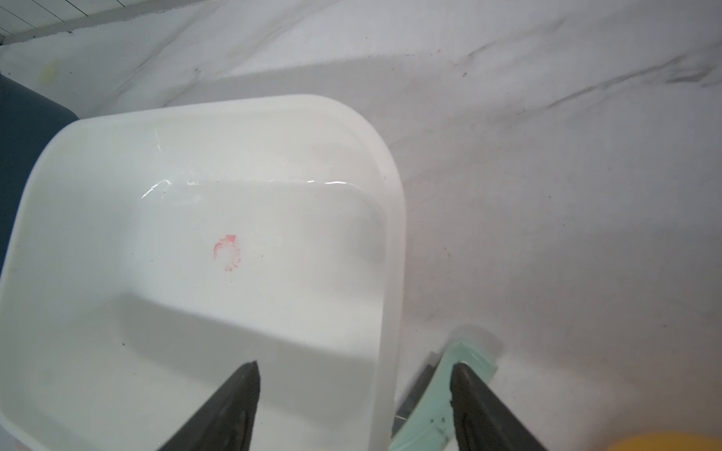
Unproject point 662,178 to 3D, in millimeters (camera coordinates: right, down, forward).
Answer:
(133, -19, 120)

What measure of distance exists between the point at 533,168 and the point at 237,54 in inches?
8.87

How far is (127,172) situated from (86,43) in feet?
0.77

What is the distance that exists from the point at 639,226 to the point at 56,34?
0.58m

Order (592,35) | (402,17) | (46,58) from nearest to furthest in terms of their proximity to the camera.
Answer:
1. (592,35)
2. (402,17)
3. (46,58)

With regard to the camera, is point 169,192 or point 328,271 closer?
point 328,271

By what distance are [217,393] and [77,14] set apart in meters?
0.49

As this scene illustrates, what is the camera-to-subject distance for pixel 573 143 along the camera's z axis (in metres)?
0.13

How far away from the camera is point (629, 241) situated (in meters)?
0.12

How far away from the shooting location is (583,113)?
13.3 centimetres

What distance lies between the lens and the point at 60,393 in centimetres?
15.7

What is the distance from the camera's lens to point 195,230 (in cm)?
19.3

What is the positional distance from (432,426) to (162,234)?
22.2 cm

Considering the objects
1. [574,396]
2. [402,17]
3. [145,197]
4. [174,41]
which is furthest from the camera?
[174,41]

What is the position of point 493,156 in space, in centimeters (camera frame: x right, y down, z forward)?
(7.0, -3.4, 14.2)

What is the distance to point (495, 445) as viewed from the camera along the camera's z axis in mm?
67

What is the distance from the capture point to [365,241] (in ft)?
0.49

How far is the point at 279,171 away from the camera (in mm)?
164

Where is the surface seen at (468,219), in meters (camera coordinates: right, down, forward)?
(0.056, -0.003, 0.140)

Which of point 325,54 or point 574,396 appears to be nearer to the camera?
point 574,396

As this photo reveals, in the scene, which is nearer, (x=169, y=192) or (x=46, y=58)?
(x=169, y=192)

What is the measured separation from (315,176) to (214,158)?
0.216 feet

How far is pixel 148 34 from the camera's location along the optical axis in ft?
0.84
